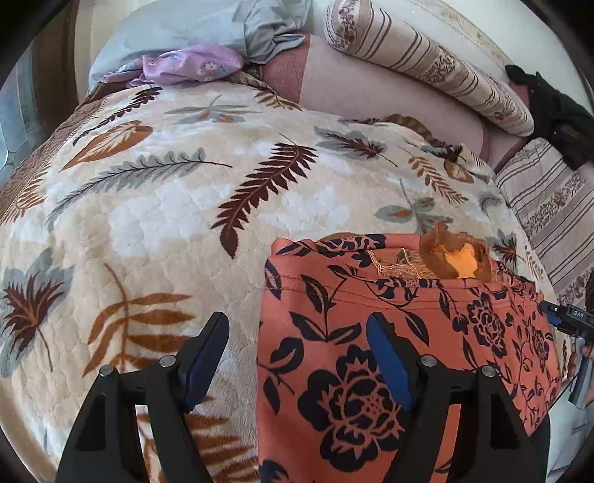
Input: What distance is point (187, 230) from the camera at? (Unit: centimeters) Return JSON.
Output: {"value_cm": 18.1}
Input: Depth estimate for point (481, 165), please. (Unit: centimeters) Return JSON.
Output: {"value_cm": 50.0}
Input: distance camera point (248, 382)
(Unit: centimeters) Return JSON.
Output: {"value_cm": 12.5}
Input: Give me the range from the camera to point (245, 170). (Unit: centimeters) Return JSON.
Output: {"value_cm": 24.5}
